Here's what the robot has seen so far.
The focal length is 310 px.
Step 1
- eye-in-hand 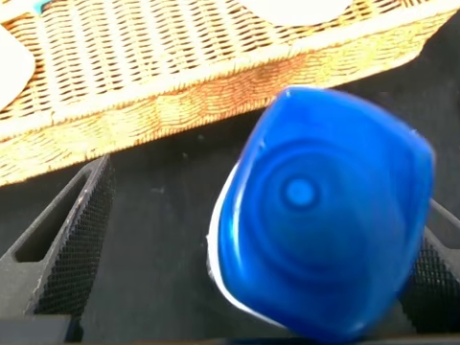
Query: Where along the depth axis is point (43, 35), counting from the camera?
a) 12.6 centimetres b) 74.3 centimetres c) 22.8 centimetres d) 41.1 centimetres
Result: c
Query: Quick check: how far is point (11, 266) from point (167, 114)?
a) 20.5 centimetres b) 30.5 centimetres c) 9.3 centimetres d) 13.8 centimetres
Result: d
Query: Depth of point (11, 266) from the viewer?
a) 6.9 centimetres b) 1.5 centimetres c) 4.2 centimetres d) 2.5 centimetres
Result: a
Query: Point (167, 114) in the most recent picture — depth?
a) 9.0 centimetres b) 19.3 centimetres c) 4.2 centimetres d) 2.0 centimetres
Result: b
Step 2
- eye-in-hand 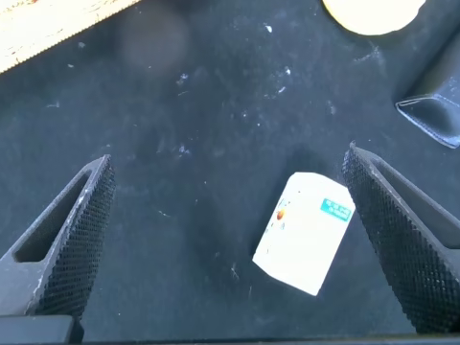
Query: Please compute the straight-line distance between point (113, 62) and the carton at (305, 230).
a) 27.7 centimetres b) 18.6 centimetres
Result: b
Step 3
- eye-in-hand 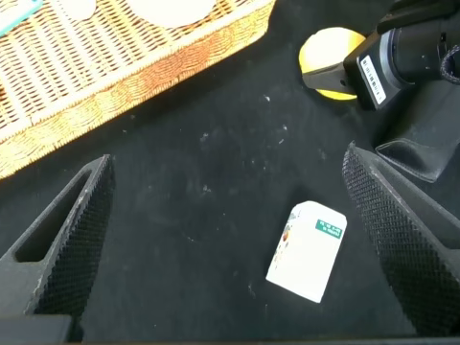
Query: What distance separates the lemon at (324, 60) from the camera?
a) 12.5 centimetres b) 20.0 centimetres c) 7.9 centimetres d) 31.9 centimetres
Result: d
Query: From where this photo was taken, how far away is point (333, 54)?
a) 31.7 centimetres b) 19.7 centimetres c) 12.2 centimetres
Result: a
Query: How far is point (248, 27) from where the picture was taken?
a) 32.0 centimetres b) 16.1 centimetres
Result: a
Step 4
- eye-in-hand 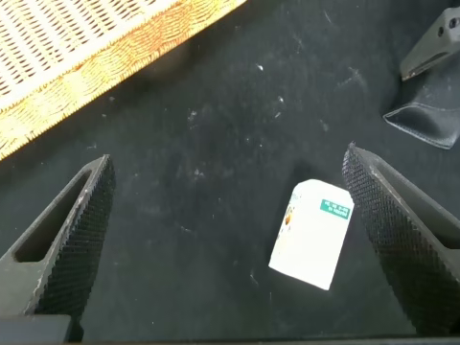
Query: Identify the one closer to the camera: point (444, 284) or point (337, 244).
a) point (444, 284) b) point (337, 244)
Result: a
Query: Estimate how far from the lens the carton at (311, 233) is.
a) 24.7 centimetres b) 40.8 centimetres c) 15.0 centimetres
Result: a
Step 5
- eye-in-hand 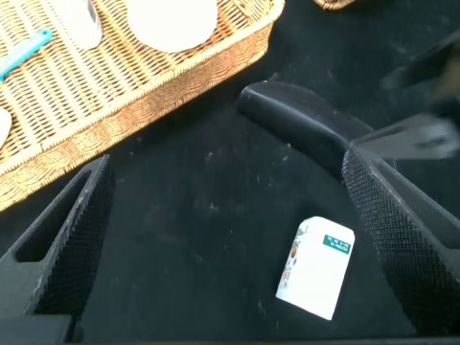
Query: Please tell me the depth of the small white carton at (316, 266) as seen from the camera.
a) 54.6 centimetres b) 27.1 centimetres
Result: b
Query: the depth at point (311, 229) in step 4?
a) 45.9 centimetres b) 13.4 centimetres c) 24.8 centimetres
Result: c
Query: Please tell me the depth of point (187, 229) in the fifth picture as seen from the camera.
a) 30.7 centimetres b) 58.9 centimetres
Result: a
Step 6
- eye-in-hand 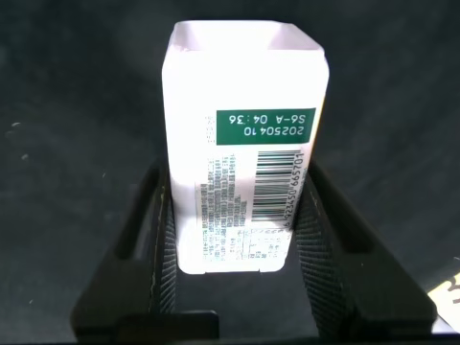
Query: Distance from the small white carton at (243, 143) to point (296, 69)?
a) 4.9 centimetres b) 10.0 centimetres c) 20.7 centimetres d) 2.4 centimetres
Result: d
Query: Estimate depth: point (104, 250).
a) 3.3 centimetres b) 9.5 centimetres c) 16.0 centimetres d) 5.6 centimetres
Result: c
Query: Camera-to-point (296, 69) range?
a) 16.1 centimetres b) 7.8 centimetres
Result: b
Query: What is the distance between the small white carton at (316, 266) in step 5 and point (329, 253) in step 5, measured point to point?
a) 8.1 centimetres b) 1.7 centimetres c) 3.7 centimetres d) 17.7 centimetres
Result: b
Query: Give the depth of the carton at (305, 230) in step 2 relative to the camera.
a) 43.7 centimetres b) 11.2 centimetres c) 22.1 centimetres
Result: c
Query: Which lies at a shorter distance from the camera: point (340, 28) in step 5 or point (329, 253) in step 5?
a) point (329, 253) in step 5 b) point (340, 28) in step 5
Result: a
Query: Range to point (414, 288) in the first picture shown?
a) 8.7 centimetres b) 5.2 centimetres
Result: a
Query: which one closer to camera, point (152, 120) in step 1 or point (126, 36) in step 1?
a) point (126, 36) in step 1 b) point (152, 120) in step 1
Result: b
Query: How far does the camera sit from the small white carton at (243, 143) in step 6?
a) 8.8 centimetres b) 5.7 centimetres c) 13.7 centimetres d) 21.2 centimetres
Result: a
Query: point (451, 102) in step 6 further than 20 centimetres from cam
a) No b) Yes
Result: a
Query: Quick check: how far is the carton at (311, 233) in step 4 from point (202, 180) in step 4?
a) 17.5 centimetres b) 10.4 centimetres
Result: b
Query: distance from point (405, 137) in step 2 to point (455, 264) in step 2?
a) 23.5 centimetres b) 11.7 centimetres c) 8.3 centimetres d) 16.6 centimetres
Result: a
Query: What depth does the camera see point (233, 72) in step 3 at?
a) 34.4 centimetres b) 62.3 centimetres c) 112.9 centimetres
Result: a
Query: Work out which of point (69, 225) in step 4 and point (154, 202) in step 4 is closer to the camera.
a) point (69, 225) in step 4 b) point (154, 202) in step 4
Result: a
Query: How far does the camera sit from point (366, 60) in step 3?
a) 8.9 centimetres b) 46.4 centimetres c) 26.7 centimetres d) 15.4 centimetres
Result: c
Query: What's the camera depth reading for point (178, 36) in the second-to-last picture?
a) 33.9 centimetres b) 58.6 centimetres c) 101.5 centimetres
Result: a
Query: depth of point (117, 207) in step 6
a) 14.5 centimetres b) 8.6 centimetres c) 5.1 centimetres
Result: a
